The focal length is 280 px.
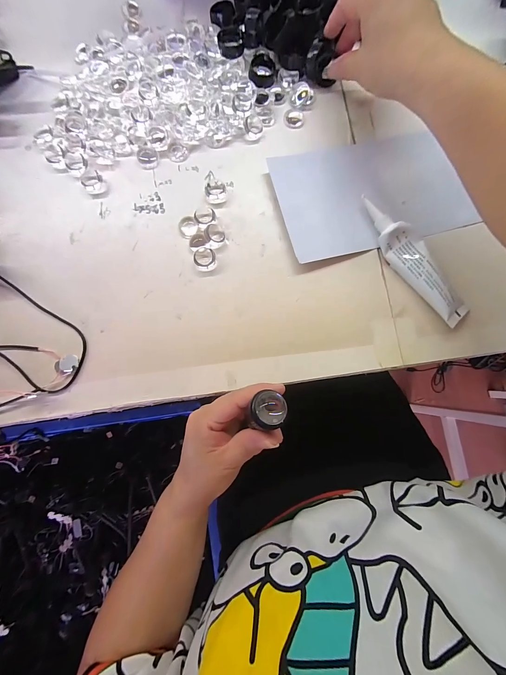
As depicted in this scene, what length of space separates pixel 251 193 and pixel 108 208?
14.5 cm

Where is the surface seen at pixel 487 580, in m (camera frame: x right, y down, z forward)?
(0.147, 0.153, 0.176)

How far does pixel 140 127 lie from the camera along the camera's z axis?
0.284m

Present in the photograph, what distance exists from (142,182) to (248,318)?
0.177 meters

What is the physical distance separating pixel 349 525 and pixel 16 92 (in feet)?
1.818

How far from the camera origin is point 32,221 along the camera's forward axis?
10.96 inches

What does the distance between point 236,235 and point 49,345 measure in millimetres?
203

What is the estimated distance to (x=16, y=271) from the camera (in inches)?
10.57

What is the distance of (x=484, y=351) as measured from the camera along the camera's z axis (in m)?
0.270

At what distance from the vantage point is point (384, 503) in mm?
271

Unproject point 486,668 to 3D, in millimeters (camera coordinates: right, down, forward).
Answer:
(127, 181, 153)

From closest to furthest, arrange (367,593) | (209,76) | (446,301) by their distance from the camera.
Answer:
1. (367,593)
2. (446,301)
3. (209,76)

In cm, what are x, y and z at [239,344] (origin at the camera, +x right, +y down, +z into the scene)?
(-1.3, 0.6, 26.6)

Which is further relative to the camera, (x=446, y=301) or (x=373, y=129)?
(x=373, y=129)

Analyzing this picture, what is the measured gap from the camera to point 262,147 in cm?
30.0

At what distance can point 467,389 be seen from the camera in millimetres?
1016

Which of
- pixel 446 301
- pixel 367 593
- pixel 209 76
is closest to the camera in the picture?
pixel 367 593

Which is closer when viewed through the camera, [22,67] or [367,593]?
[367,593]

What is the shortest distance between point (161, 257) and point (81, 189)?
108 millimetres

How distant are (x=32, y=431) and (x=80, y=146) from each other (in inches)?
14.10

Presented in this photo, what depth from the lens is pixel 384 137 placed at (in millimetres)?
303

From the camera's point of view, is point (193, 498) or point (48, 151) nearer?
point (193, 498)

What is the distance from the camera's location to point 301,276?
0.909ft
